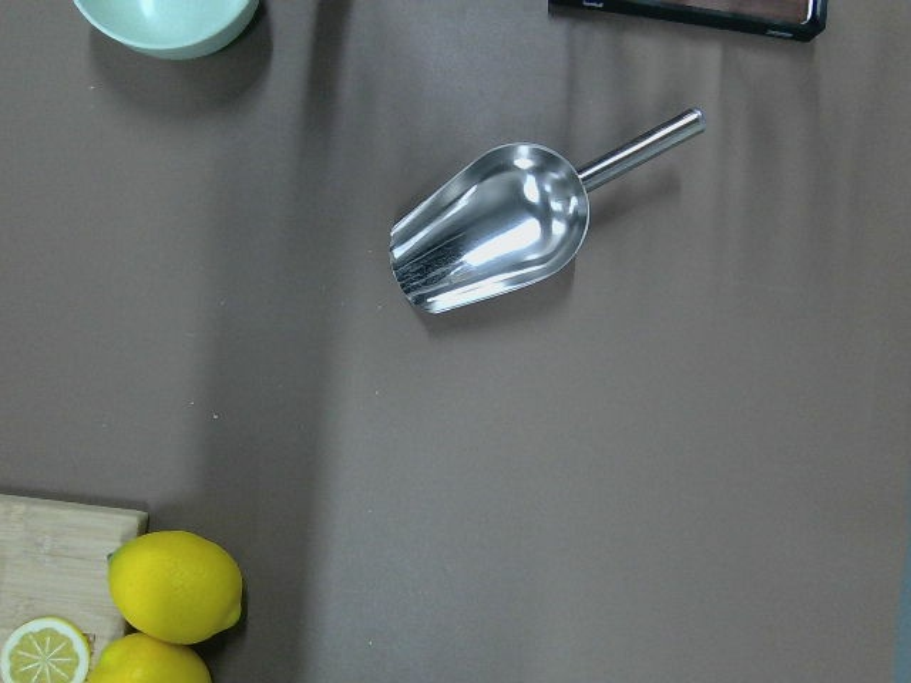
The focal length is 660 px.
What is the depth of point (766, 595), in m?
0.490
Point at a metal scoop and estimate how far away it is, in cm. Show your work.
Pixel: (507, 221)
Edges: (511, 144), (582, 243)
Size in the image = sqrt((582 - 511)**2 + (243 - 144)**2) = 122 px
Actual size ~ 8.5 cm
Depth = focal length * actual size / size in the image = 660 * 8.5 / 122 = 46.0 cm
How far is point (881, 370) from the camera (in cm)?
50.3
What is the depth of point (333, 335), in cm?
48.7
